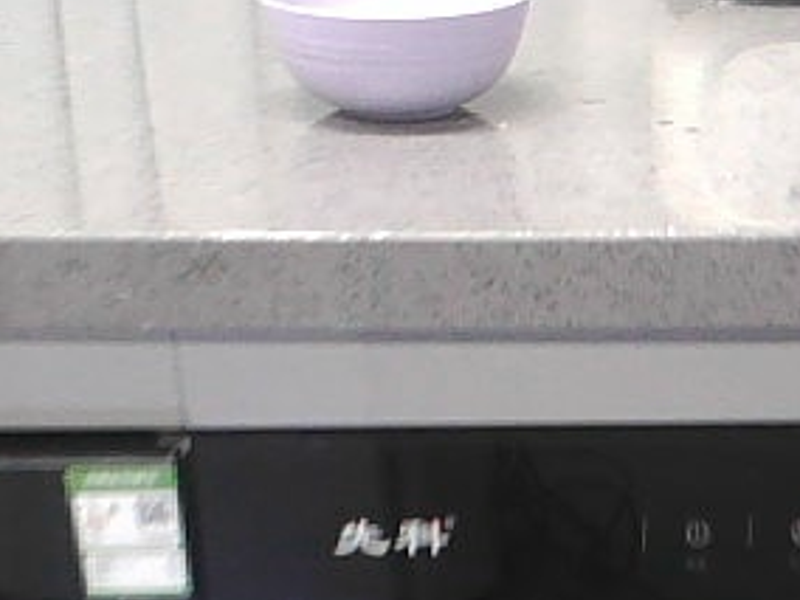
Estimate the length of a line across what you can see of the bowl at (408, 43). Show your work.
Physical span ≈ 11.4 cm
Edges: (277, 43), (516, 43)
Span in the image = 516 - 277 = 239 px
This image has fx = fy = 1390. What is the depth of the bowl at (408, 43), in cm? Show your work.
Depth = focal length × physical span / span in the image = 1390 × 11.4 / 239 = 66.3 cm
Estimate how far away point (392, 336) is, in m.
0.573
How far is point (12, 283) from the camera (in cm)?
55.2
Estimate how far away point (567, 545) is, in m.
0.623
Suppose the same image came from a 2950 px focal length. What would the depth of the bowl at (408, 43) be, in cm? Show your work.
Depth = focal length × physical span / span in the image = 2950 × 11.4 / 239 = 140.7 cm
